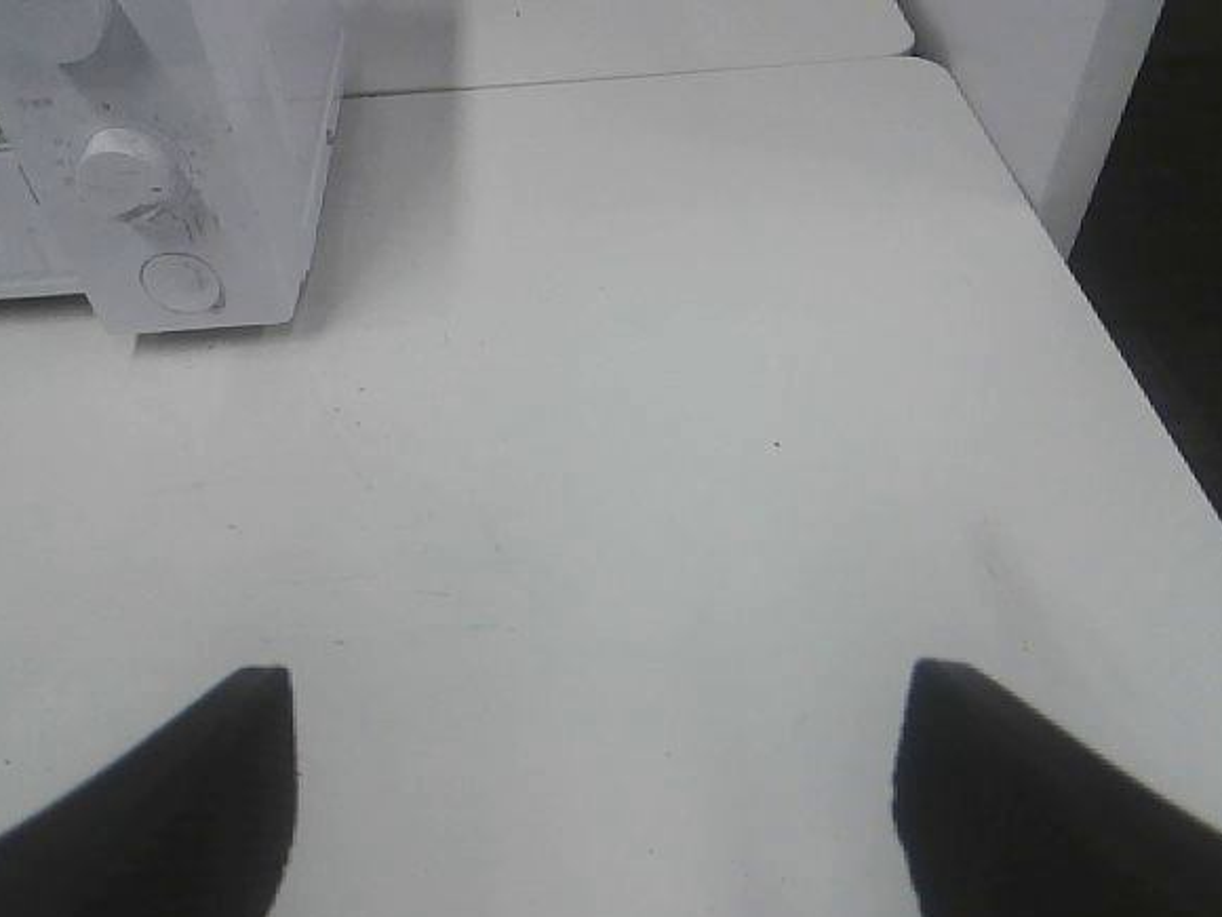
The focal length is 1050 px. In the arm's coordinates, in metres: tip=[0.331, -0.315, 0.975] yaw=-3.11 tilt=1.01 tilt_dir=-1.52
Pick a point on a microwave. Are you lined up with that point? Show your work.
Microwave: pixel (125, 152)
Where the gripper would land if lowered vertically: below the picture
Gap right in the picture ≈ -0.191 m
Gap up in the picture ≈ 0.318 m
Picture right, in the arm's axes = (cos(yaw), sin(yaw)) = (cos(-3.11), sin(-3.11)) = (-1.000, -0.032)
Picture up, in the arm's axes = (-sin(yaw), cos(yaw)) = (0.032, -1.000)
Move = gap right × picture right + gap up × picture up = -0.191 × (-1.000, -0.032) + 0.318 × (0.032, -1.000) = (0.201, -0.312) m
New position = tip + move = (0.331, -0.315) + (0.201, -0.312) = (0.532, -0.627) m
Distance to move = √(0.201² + (-0.312)²) = 0.371 m
Lined up (within 0.02 m)? 0.371 ≥ 0.02, so no
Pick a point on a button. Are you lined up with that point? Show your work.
Button: pixel (182, 283)
Where the gripper would land if lowered vertically: below the picture
Gap right in the picture ≈ -0.196 m
Gap up in the picture ≈ 0.326 m
Picture right, in the arm's axes = (cos(yaw), sin(yaw)) = (cos(-3.11), sin(-3.11)) = (-1.000, -0.032)
Picture up, in the arm's axes = (-sin(yaw), cos(yaw)) = (0.032, -1.000)
Move = gap right × picture right + gap up × picture up = -0.196 × (-1.000, -0.032) + 0.326 × (0.032, -1.000) = (0.206, -0.320) m
New position = tip + move = (0.331, -0.315) + (0.206, -0.320) = (0.537, -0.635) m
Distance to move = √(0.206² + (-0.320)²) = 0.381 m
Lined up (within 0.02 m)? 0.381 ≥ 0.02, so no
